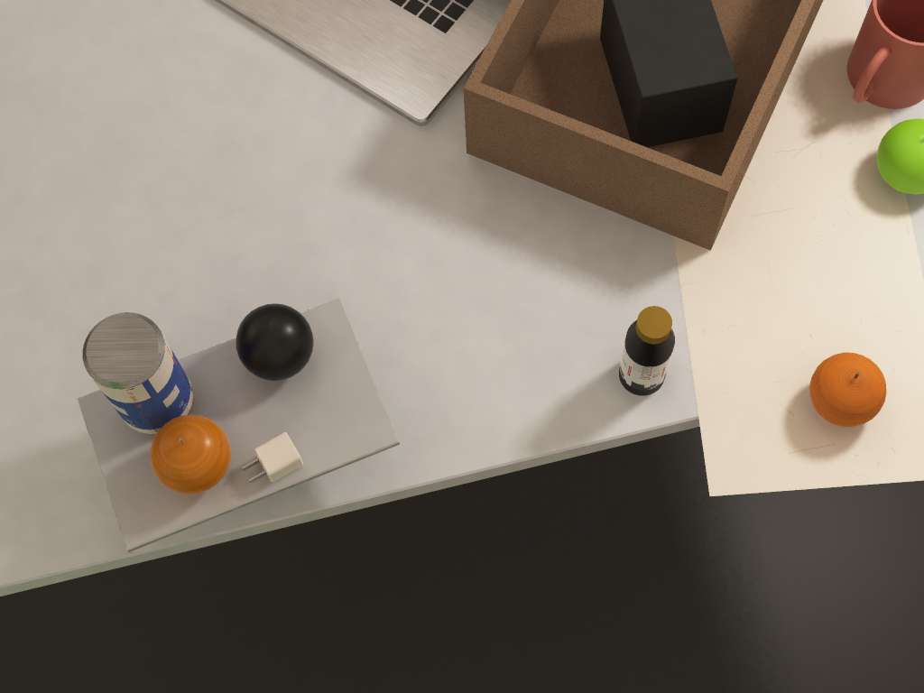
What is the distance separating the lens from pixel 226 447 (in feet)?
3.93

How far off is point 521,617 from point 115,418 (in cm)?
87.0

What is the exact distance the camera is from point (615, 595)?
1978mm

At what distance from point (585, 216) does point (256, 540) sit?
0.85 metres

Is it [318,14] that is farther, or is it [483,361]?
[318,14]

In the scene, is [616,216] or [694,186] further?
[616,216]

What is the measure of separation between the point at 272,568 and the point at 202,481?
33.36 inches

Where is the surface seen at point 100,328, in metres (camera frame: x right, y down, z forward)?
(-0.290, -0.015, 1.152)

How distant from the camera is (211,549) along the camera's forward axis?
201.8 cm

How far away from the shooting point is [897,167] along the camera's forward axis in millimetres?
1353

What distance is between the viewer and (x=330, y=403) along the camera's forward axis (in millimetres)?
1252

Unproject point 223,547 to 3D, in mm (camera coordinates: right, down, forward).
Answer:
(-336, 283, 2019)

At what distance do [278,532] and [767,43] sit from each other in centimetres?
98.4

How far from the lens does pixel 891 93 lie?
1.41 metres

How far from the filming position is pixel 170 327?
53.84 inches

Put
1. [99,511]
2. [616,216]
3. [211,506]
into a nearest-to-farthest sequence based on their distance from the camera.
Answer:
[211,506] → [99,511] → [616,216]

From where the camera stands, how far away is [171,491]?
1.23 m
